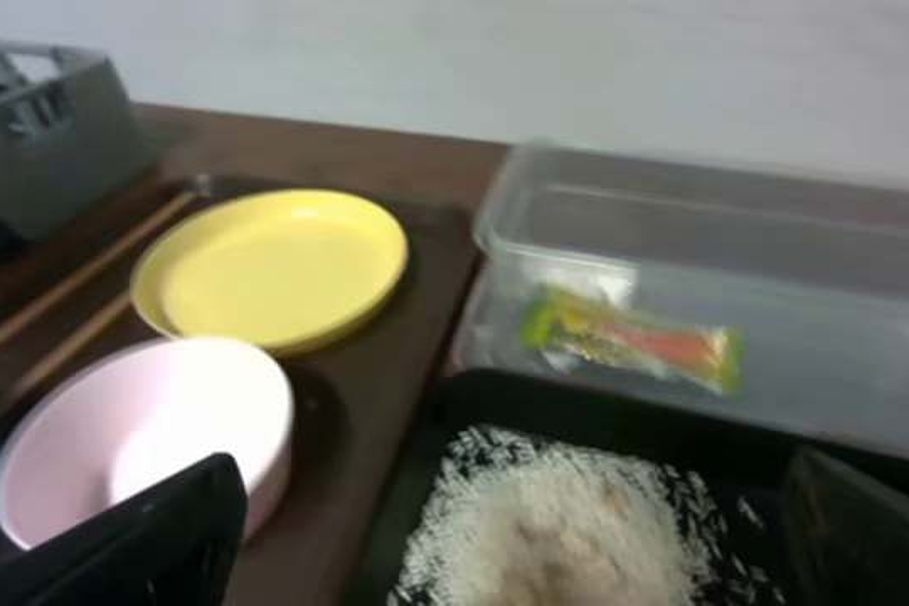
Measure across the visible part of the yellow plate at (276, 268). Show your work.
Real span: about 18.4 cm
Opposite edges: (133, 272), (401, 272)
Span in pixels = 401 - 133 = 268 px
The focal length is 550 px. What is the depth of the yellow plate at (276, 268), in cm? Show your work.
Distance = focal length * real span / span in pixels = 550 * 18.4 / 268 = 37.8 cm
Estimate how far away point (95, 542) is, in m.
0.068
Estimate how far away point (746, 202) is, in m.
0.357
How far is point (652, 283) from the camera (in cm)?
35.8
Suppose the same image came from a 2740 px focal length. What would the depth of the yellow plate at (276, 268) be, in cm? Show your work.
Distance = focal length * real span / span in pixels = 2740 * 18.4 / 268 = 188.1 cm
